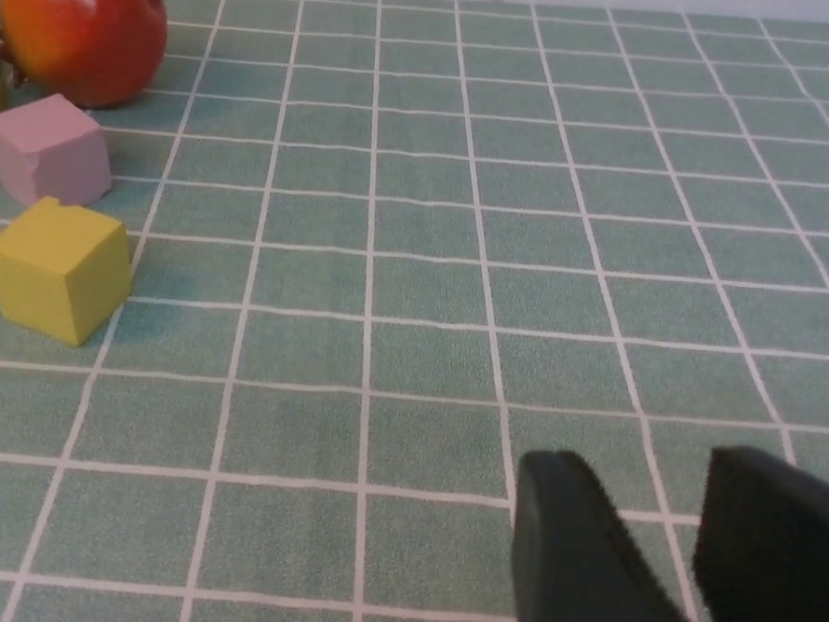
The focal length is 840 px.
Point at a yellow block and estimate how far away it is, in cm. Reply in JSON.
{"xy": [57, 255], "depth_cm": 29.1}
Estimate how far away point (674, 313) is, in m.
0.34
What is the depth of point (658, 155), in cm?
42.0
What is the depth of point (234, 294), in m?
0.33
